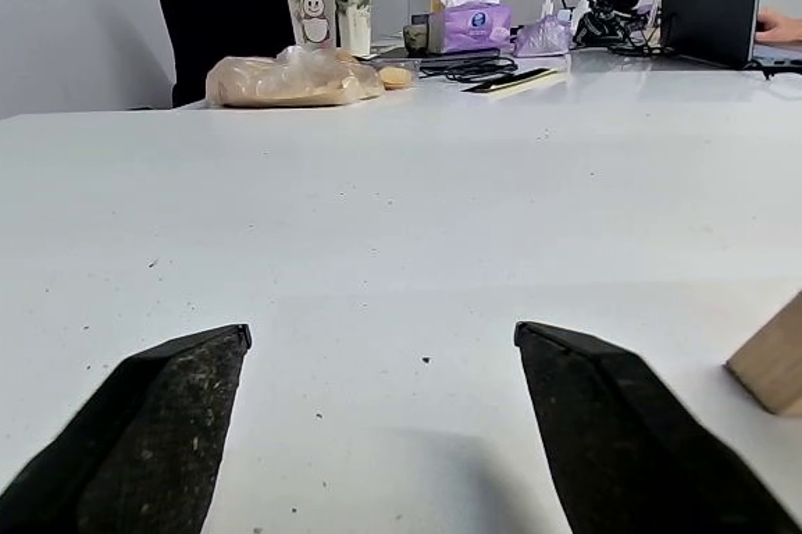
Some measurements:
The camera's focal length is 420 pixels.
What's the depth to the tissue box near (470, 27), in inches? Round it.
30

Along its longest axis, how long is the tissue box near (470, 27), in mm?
145

